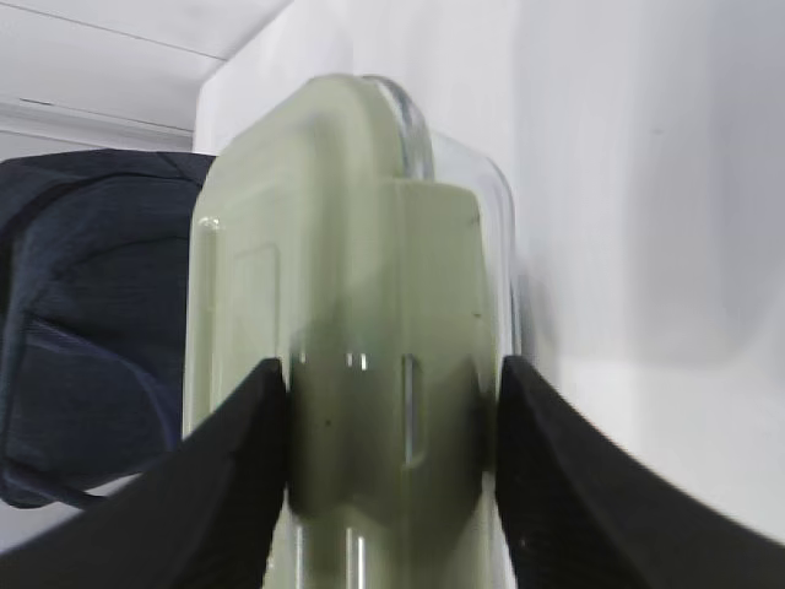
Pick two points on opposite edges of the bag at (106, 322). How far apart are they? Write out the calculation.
Real size ≈ 18.7 cm
Opposite edges: (106, 150), (106, 481)
Size in pixels = 481 − 150 = 331 px
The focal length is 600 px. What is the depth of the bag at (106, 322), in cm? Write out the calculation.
Depth = focal length × real size ÷ size in pixels = 600 × 18.7 ÷ 331 = 33.9 cm
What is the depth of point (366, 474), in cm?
9.3
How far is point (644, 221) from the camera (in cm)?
20.8
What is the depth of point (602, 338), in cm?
22.1
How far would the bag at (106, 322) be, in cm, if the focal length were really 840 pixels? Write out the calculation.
Depth = focal length × real size ÷ size in pixels = 840 × 18.7 ÷ 331 = 47.5 cm
